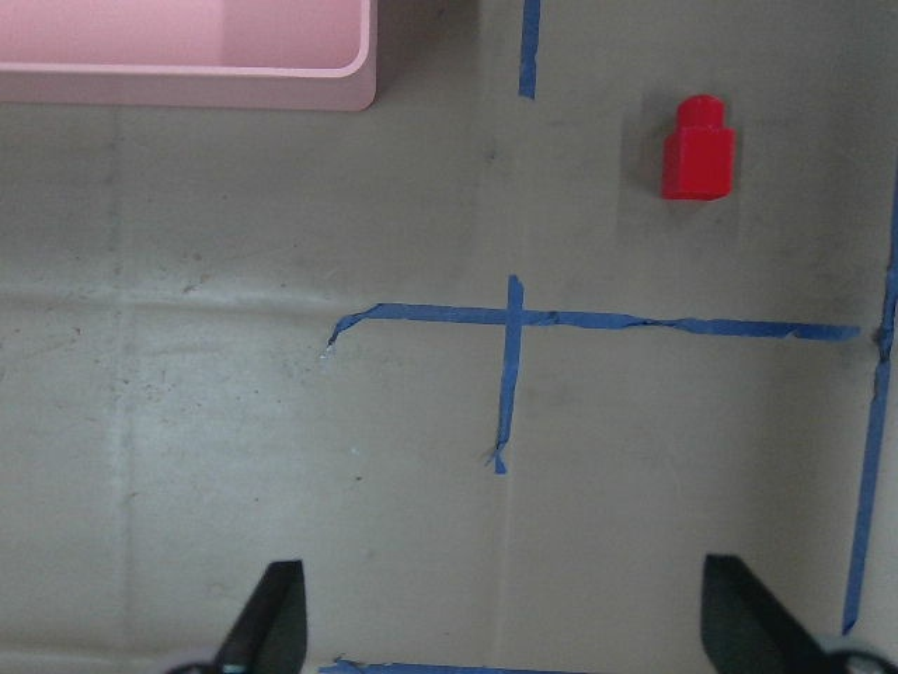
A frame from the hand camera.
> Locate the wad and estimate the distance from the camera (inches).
Can't see any wad.
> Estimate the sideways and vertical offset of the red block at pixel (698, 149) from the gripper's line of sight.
5 in to the right, 6 in up.
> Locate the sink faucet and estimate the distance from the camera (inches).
No sink faucet in view.
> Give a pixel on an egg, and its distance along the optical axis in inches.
Not in view.
